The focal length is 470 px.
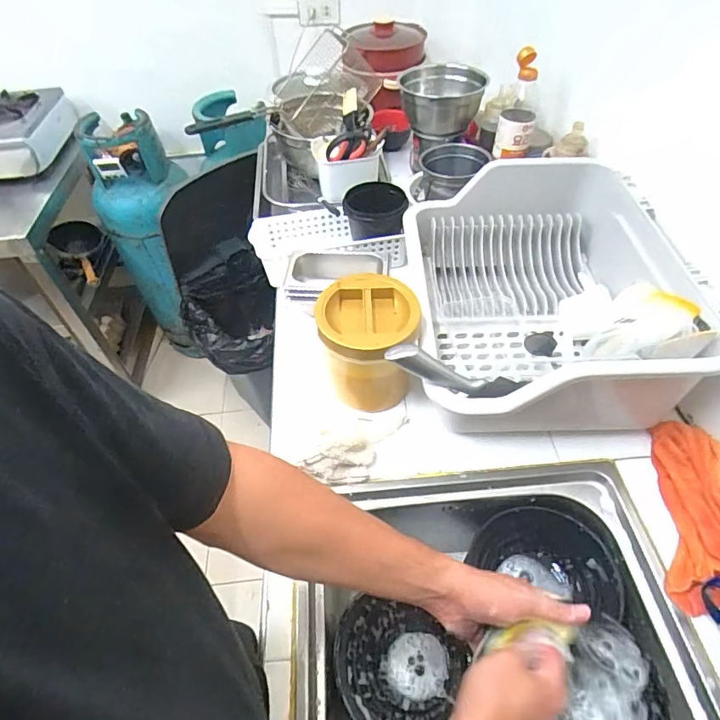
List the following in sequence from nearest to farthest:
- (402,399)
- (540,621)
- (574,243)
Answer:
1. (540,621)
2. (402,399)
3. (574,243)

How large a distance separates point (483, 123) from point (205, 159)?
3.251ft

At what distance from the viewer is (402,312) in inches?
25.49

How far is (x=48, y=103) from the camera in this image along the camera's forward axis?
1.40 meters

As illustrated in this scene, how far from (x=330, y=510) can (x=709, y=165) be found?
3.879ft

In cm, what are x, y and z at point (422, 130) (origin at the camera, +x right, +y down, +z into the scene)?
(13.3, -49.0, 100.6)

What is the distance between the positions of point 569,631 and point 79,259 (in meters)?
1.65

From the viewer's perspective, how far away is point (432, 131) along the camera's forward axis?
0.99m

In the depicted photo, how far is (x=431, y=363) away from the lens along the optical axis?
22.44 inches

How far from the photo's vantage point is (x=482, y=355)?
2.386 ft

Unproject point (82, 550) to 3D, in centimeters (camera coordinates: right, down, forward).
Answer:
(-13.0, 9.0, 22.2)

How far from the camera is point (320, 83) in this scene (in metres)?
1.18

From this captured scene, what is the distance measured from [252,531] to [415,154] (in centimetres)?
95.3

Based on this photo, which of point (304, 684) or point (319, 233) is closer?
point (304, 684)

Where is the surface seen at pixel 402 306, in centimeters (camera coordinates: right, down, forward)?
(5.8, -7.4, 65.1)

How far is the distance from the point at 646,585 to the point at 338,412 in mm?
450

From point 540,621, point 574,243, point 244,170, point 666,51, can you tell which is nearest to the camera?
point 540,621

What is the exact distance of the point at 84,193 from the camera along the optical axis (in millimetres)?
1524

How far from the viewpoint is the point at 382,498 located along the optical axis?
2.078 ft

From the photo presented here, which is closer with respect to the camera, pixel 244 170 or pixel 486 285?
pixel 486 285

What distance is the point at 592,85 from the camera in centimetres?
90.8

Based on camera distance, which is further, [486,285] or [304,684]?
[486,285]

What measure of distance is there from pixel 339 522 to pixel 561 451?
0.39 metres
